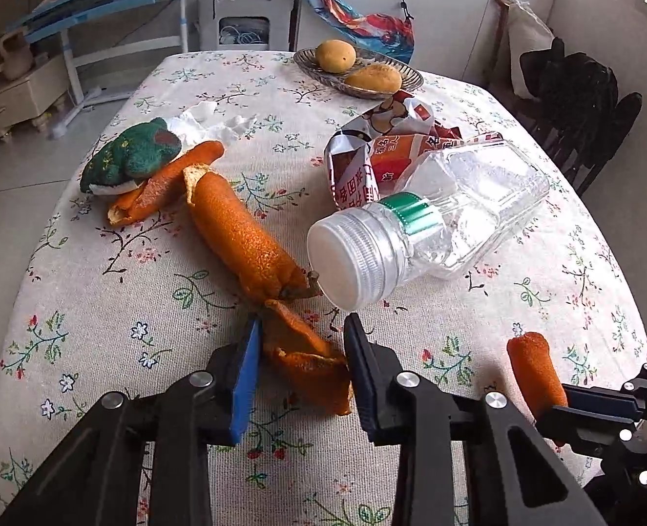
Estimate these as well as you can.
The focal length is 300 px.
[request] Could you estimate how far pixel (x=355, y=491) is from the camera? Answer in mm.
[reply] 93 millimetres.
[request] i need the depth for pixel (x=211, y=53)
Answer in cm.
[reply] 30.2 centimetres.
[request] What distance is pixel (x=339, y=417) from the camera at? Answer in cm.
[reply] 11.2 centimetres.
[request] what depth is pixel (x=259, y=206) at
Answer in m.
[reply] 0.170 metres.
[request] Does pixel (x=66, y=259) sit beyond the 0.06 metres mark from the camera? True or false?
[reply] True.
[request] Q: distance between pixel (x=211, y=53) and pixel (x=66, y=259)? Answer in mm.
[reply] 325 millimetres.
